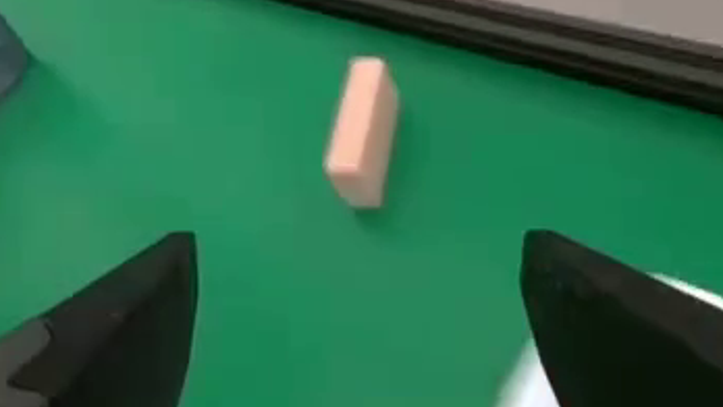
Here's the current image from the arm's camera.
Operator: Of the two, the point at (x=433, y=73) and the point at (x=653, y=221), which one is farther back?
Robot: Comparing the point at (x=433, y=73) with the point at (x=653, y=221), the object at greater depth is the point at (x=433, y=73).
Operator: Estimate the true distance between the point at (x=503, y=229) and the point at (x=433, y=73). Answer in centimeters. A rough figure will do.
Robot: The estimated distance from the point at (x=433, y=73) to the point at (x=503, y=229) is 9 cm.
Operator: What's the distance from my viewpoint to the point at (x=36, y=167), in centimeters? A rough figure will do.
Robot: Measured from the camera, the point at (x=36, y=167) is 39 cm away.
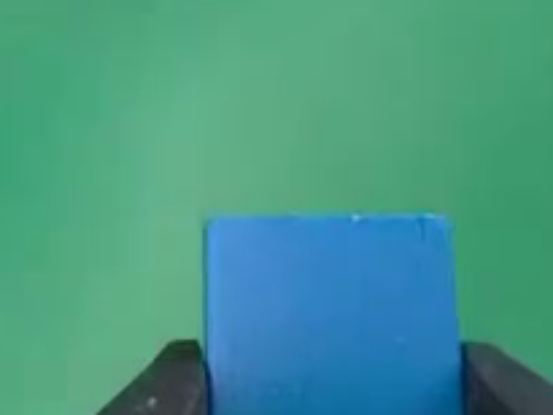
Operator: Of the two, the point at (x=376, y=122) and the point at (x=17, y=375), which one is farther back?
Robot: Comparing the point at (x=376, y=122) with the point at (x=17, y=375), the object at greater depth is the point at (x=376, y=122).
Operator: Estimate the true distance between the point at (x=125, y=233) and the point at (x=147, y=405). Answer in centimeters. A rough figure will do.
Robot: The estimated distance from the point at (x=147, y=405) to the point at (x=125, y=233) is 16 cm.
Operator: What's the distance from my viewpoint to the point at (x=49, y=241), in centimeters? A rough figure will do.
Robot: Measured from the camera, the point at (x=49, y=241) is 24 cm away.
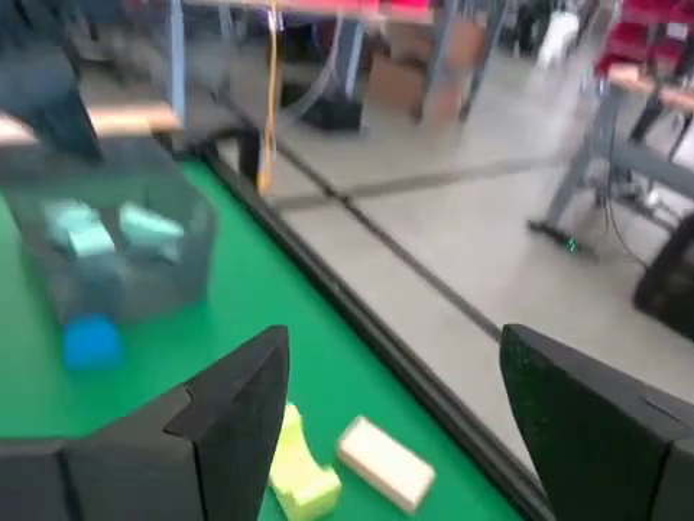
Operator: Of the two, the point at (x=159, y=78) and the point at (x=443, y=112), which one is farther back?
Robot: Comparing the point at (x=159, y=78) with the point at (x=443, y=112), the object at greater depth is the point at (x=443, y=112).
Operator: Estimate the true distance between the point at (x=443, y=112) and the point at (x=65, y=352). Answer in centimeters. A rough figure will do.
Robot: The estimated distance from the point at (x=65, y=352) to the point at (x=443, y=112) is 371 cm.
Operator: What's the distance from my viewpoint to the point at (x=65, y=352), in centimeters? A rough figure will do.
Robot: Measured from the camera, the point at (x=65, y=352) is 33 cm away.
